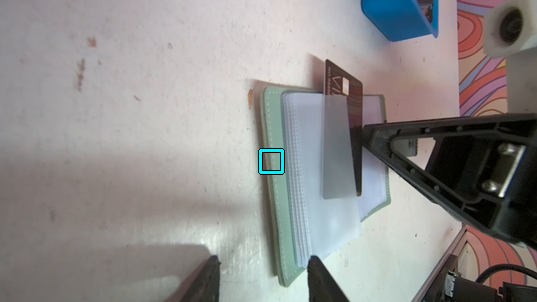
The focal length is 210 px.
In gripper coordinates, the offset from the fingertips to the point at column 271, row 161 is 5 mm to the right, 35 mm up and 32 mm forward.
